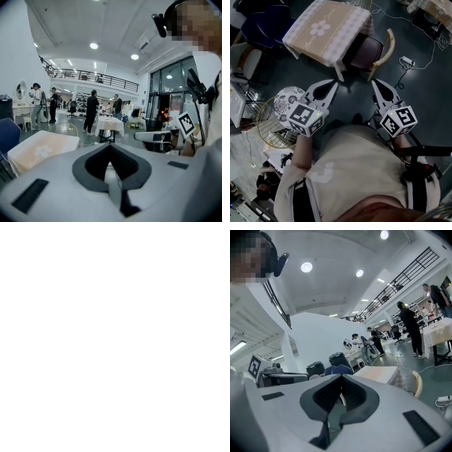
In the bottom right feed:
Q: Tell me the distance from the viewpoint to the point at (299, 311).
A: 4.76m
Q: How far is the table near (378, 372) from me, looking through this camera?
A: 0.71m
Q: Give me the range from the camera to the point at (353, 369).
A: 2.71m
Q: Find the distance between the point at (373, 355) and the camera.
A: 3.23m
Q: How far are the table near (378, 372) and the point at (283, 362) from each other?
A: 4.60m
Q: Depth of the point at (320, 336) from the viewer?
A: 2.78m
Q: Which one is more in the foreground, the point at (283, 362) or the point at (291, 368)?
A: The point at (291, 368)
